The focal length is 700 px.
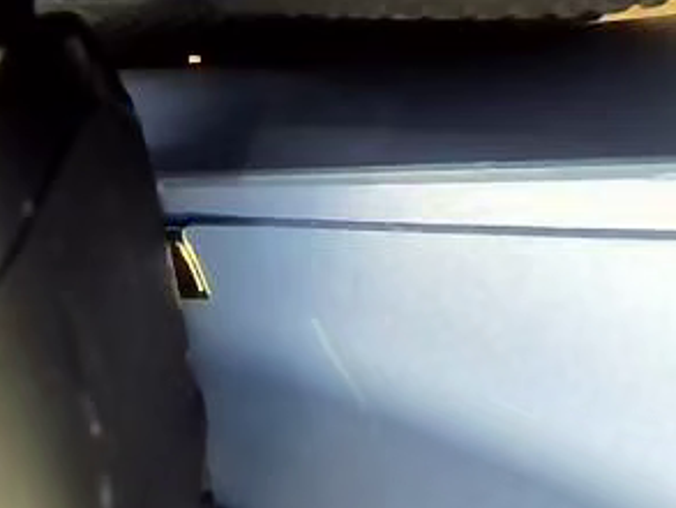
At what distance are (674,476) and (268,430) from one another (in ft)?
0.153

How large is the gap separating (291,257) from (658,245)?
0.112 ft

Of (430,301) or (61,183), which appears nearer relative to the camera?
(61,183)

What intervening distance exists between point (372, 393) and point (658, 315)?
3.1cm

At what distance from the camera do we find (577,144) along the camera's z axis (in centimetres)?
6.5

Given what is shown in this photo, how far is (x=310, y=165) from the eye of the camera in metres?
0.069

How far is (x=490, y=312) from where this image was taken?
0.240 ft

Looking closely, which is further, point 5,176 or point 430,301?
point 430,301

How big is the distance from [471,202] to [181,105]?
42 mm

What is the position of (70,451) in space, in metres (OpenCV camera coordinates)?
(-0.021, 0.016, 0.053)

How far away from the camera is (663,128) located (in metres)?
0.066

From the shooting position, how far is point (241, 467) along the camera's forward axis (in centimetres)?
9.9

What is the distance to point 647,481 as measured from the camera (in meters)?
0.082

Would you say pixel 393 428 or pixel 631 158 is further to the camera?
pixel 393 428

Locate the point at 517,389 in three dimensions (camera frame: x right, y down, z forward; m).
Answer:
(0.019, 0.015, 0.078)

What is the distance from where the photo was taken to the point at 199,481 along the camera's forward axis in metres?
0.081

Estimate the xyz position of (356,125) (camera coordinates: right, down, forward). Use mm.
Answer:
(2, -14, 76)

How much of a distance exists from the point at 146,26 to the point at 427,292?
0.053 meters

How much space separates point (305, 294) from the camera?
0.252ft

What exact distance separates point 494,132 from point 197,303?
0.039m

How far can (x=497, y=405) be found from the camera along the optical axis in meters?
0.080
